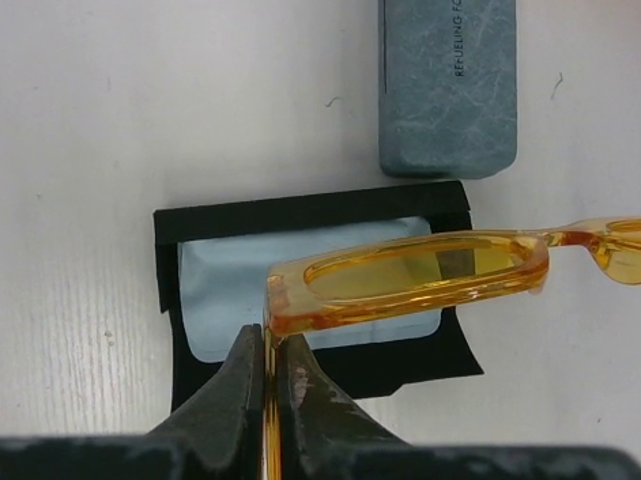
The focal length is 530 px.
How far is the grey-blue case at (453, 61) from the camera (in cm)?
27.7
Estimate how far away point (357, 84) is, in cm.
29.9
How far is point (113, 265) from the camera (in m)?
0.283
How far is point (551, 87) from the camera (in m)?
0.312
